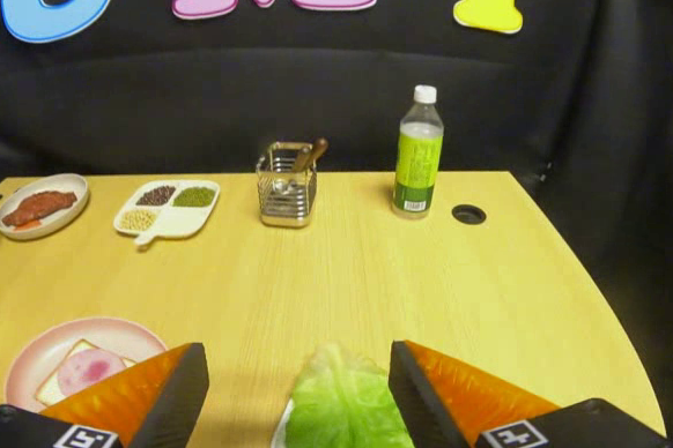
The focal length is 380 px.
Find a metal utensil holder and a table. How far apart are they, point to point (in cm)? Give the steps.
Metal utensil holder: at (287, 185), depth ≈ 52.7 cm
Table: at (307, 275), depth ≈ 46.0 cm
Difference in the image plane ≈ 13.3 cm
Depth difference = 52.7 - 46.0 = 6.7 cm
Distance = sqrt(difference in the image plane^2 + depth difference^2) = sqrt(13.3^2 + 6.7^2) = 14.9 cm
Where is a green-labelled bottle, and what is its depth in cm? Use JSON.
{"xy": [416, 154], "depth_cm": 49.4}
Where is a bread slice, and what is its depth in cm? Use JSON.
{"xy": [59, 385], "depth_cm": 26.7}
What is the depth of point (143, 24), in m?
0.585
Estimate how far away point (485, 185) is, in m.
0.630
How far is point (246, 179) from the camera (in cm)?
69.6
